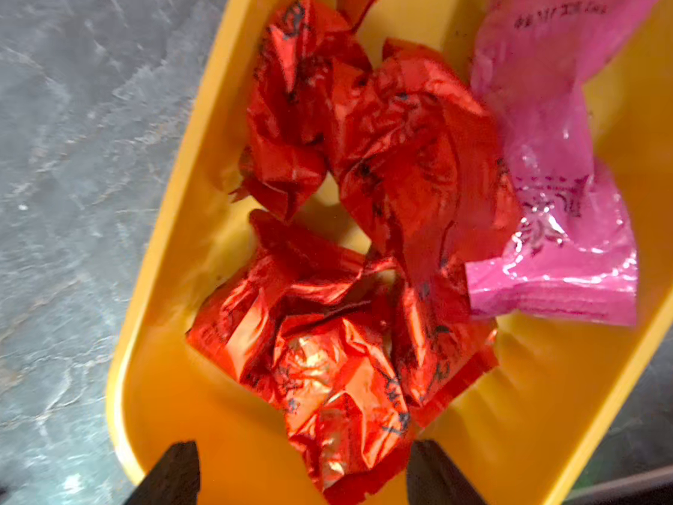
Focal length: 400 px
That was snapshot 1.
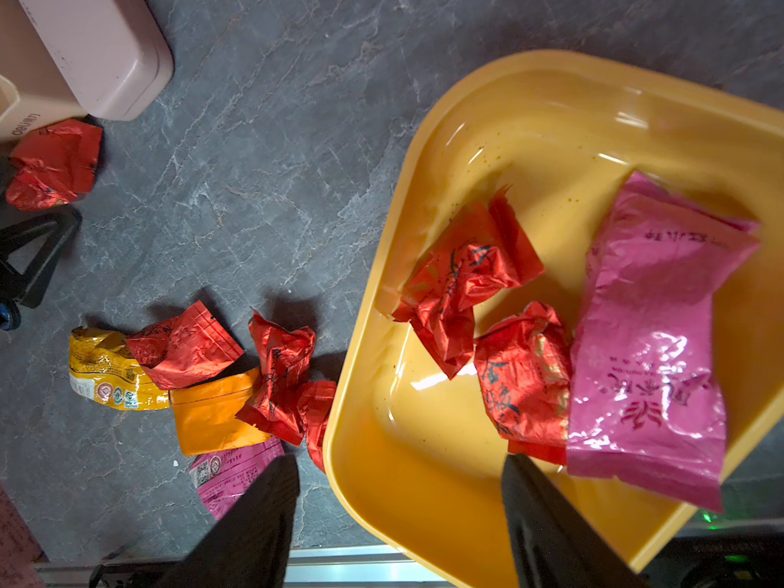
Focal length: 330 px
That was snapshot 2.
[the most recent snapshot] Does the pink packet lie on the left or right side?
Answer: Right
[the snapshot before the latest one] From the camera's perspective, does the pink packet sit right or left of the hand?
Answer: Right
